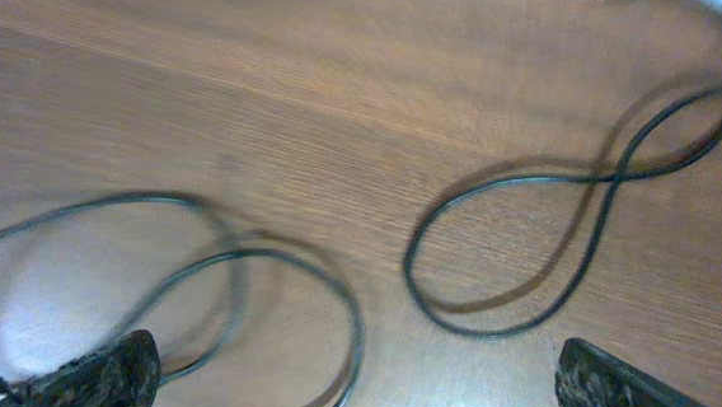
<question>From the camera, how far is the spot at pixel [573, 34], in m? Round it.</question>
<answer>approx. 0.29 m</answer>
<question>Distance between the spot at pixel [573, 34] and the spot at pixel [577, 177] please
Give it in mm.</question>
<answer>approx. 103 mm</answer>
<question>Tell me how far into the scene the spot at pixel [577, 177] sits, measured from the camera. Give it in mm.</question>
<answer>approx. 292 mm</answer>
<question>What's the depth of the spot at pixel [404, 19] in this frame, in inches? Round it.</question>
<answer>approx. 12 in</answer>
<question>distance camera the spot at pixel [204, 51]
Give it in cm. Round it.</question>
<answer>approx. 30 cm</answer>
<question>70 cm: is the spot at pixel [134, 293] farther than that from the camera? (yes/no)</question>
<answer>no</answer>
